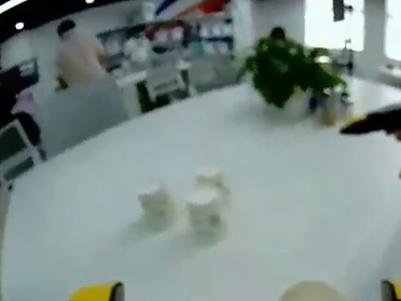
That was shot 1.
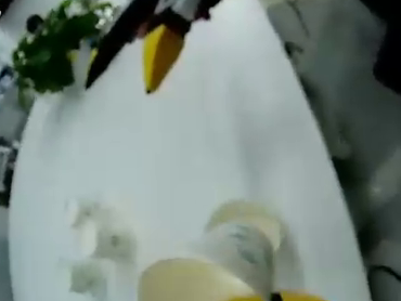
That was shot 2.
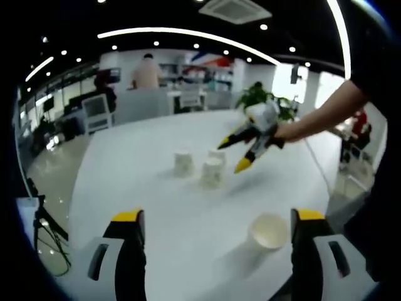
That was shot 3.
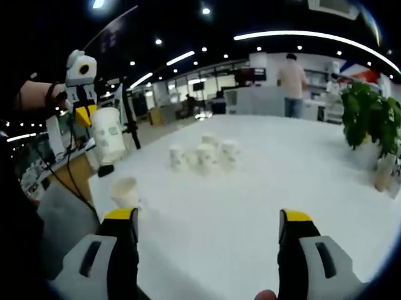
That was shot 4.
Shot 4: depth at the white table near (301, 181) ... 28 cm
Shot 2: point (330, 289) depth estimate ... 20 cm
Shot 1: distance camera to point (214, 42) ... 548 cm
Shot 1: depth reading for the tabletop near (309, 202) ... 41 cm
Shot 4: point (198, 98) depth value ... 531 cm
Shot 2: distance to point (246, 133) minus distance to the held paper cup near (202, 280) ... 25 cm
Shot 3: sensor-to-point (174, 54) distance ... 385 cm
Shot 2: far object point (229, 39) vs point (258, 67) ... Point (229, 39)
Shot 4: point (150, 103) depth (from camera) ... 515 cm
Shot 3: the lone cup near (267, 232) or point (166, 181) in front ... The lone cup near (267, 232)
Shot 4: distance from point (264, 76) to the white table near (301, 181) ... 309 cm
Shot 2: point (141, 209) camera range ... 37 cm
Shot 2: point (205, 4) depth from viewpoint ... 23 cm
